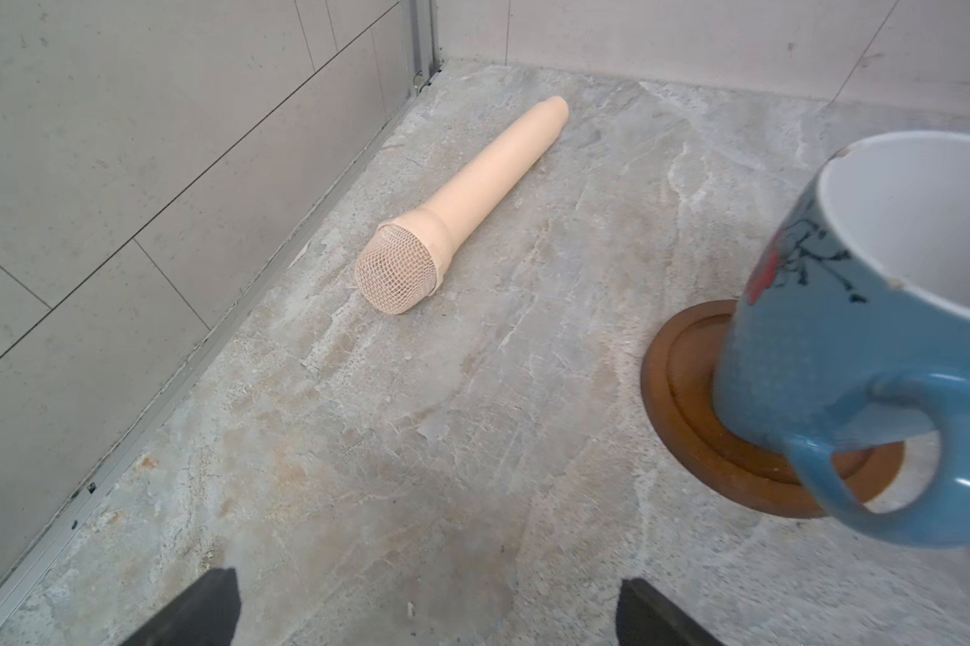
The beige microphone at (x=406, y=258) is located 6.7 inches from the end effector's fingertips.
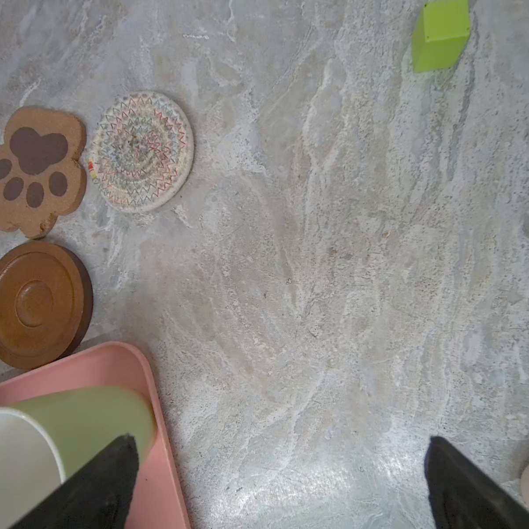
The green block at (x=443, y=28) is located 11.1 inches from the end effector's fingertips.
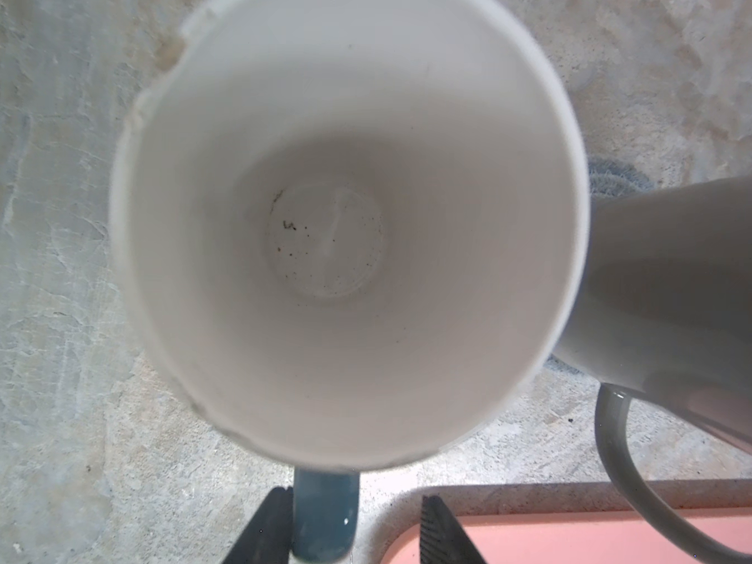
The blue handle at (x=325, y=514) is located 0.7 inches from the end effector's fingertips.
